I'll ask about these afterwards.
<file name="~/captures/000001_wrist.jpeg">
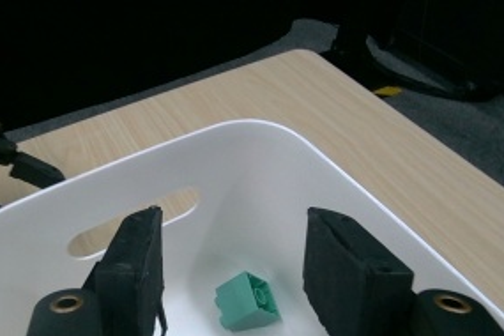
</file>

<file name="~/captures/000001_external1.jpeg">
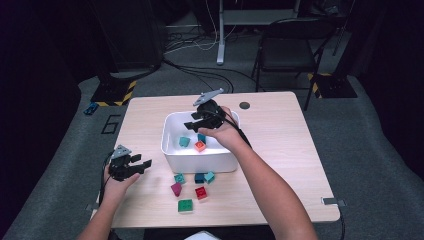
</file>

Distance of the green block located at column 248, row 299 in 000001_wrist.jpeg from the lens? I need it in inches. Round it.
10
